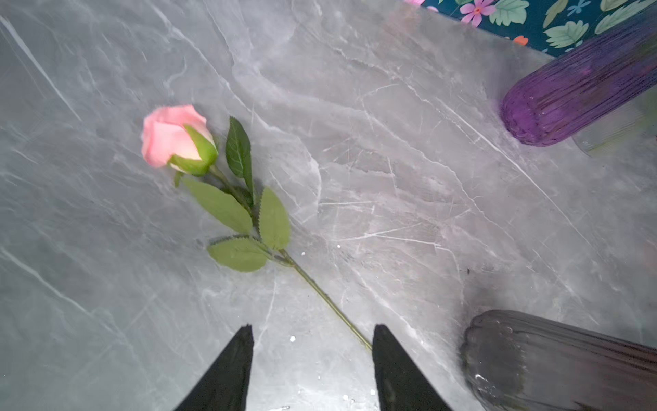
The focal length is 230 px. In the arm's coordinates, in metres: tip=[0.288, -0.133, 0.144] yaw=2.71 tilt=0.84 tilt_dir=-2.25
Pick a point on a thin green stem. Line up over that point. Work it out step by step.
Thin green stem: pixel (284, 253)
Going straight down, the gripper lands at: (276, 316)
Error right in the picture ≈ 0.004 m
Error up in the picture ≈ 0.054 m
Picture right, in the arm's axes = (cos(yaw), sin(yaw)) = (cos(2.71), sin(2.71)) = (-0.908, 0.418)
Picture up, in the arm's axes = (-sin(yaw), cos(yaw)) = (-0.418, -0.908)
Move = error right × picture right + error up × picture up = 0.004 × (-0.908, 0.418) + 0.054 × (-0.418, -0.908) = (-0.026, -0.047) m
Target = tip + move = (0.288, -0.133) + (-0.026, -0.047) = (0.262, -0.180) m
Length of the move = √((-0.026)² + (-0.047)²) = 0.054 m
Lined up to begin with (within 0.02 m)? 0.054 ≥ 0.02, so no
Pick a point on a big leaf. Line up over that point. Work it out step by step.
Big leaf: pixel (220, 203)
Going straight down, the gripper lands at: (276, 316)
Error right in the picture ≈ -0.058 m
Error up in the picture ≈ 0.090 m
Picture right, in the arm's axes = (cos(yaw), sin(yaw)) = (cos(2.71), sin(2.71)) = (-0.908, 0.418)
Picture up, in the arm's axes = (-sin(yaw), cos(yaw)) = (-0.418, -0.908)
Move = error right × picture right + error up × picture up = -0.058 × (-0.908, 0.418) + 0.090 × (-0.418, -0.908) = (0.015, -0.106) m
Target = tip + move = (0.288, -0.133) + (0.015, -0.106) = (0.303, -0.239) m
Length of the move = √(0.015² + (-0.106)²) = 0.107 m
Lined up to begin with (within 0.02 m)? 0.107 ≥ 0.02, so no
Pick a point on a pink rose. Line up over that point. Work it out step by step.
Pink rose: pixel (179, 144)
Going straight down, the gripper lands at: (276, 316)
Error right in the picture ≈ -0.092 m
Error up in the picture ≈ 0.128 m
Picture right, in the arm's axes = (cos(yaw), sin(yaw)) = (cos(2.71), sin(2.71)) = (-0.908, 0.418)
Picture up, in the arm's axes = (-sin(yaw), cos(yaw)) = (-0.418, -0.908)
Move = error right × picture right + error up × picture up = -0.092 × (-0.908, 0.418) + 0.128 × (-0.418, -0.908) = (0.030, -0.155) m
Target = tip + move = (0.288, -0.133) + (0.030, -0.155) = (0.318, -0.288) m
Length of the move = √(0.030² + (-0.155)²) = 0.158 m
Lined up to begin with (within 0.02 m)? 0.158 ≥ 0.02, so no
